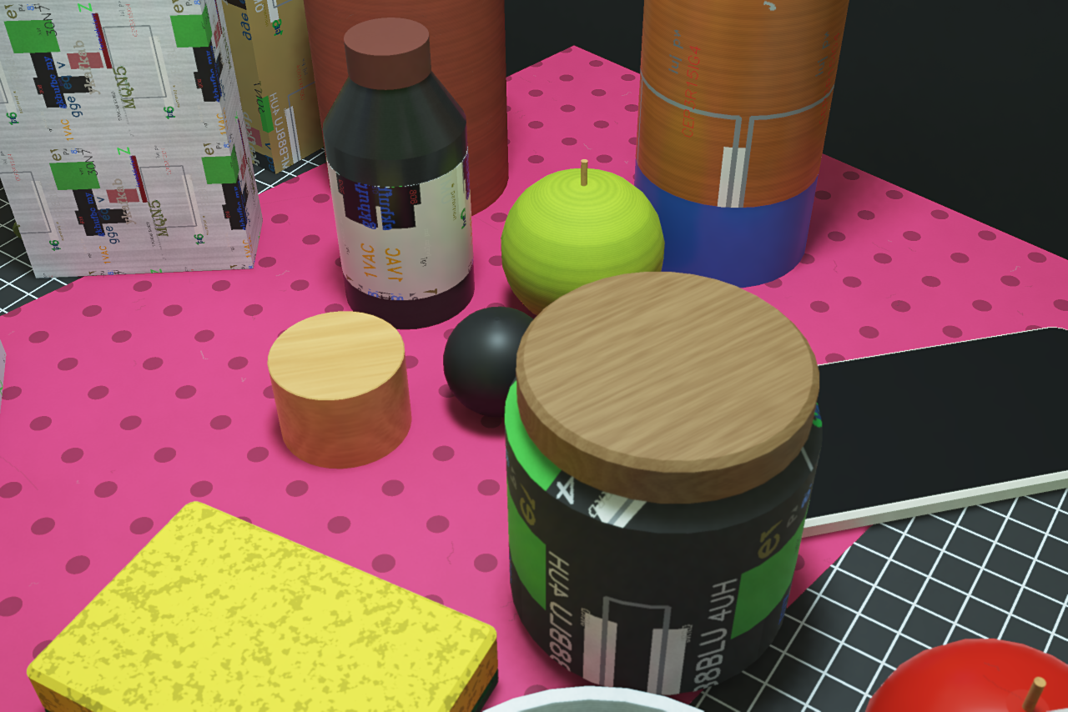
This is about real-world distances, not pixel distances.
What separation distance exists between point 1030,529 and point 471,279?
0.745ft

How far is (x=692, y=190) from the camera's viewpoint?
1.513 ft

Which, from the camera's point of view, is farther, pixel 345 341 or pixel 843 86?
pixel 843 86

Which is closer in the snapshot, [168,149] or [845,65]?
[168,149]

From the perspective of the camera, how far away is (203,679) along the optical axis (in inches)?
12.51

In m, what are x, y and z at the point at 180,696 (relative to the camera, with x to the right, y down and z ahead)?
(-0.094, 0.091, 0.314)

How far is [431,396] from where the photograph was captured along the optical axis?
43.9cm

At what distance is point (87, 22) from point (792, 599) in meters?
0.316

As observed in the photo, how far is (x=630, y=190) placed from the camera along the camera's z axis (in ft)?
1.458

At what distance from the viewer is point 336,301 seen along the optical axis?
1.583 feet

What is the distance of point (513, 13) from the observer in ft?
2.894

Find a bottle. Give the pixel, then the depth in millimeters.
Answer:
(400,180), 423 millimeters

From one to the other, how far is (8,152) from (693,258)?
27.3cm

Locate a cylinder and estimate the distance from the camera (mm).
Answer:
(340, 388), 393 mm

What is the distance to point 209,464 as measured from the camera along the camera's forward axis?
413mm

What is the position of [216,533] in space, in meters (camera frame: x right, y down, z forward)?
(-0.096, 0.054, 0.357)

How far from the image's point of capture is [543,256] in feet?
1.417

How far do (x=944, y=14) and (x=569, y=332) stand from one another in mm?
487

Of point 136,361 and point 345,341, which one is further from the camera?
point 136,361
